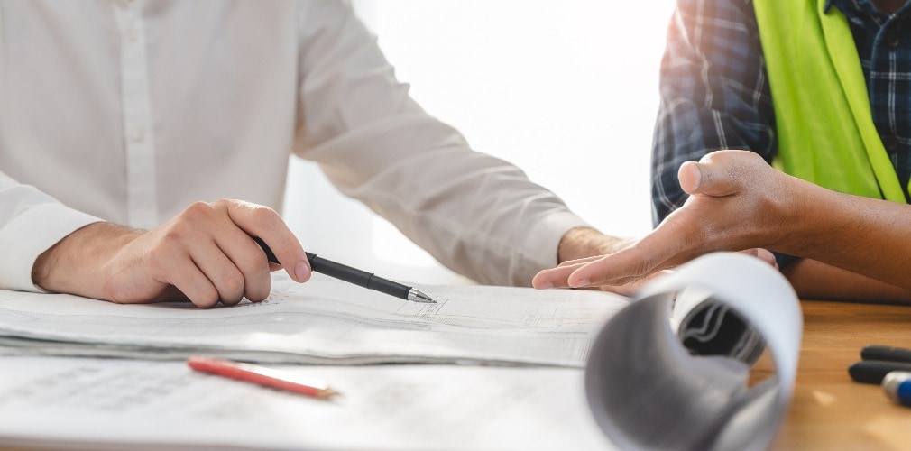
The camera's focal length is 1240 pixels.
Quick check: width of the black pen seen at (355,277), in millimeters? Roughly 9 mm.
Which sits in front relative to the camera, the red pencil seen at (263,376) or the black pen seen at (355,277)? The red pencil.
